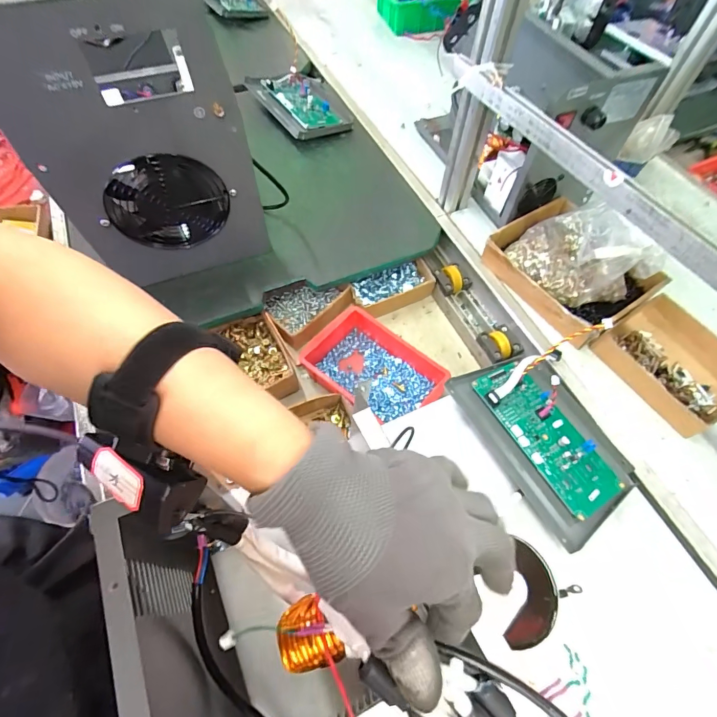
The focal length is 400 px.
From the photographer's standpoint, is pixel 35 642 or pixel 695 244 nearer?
pixel 35 642

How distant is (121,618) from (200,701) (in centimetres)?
15.6

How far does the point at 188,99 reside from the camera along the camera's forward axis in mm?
424

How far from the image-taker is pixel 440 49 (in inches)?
40.95

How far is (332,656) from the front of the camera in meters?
0.269

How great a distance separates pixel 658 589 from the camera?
0.447 metres

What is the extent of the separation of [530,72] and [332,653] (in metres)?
0.758

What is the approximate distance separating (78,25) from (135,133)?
105mm

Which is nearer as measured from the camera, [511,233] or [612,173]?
[612,173]

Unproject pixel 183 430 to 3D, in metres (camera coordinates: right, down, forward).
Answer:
(-0.082, 0.034, 0.188)

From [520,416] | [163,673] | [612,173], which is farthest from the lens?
[520,416]

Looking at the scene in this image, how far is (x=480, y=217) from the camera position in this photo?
0.753 meters

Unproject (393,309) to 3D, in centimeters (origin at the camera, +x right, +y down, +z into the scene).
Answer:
(6.3, -8.8, 72.1)

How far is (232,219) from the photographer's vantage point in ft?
1.932

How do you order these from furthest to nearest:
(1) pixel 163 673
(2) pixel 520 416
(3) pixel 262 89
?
(3) pixel 262 89 → (2) pixel 520 416 → (1) pixel 163 673

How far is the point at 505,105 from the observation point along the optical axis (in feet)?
1.660

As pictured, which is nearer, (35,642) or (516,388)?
(35,642)

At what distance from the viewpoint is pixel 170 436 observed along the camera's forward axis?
19.7cm

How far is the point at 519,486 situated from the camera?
0.491 m

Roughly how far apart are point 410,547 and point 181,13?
0.487m

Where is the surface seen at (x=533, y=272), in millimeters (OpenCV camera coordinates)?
(263, -128, 599)

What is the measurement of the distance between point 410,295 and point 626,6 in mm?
1085

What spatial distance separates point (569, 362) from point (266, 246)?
0.501 m
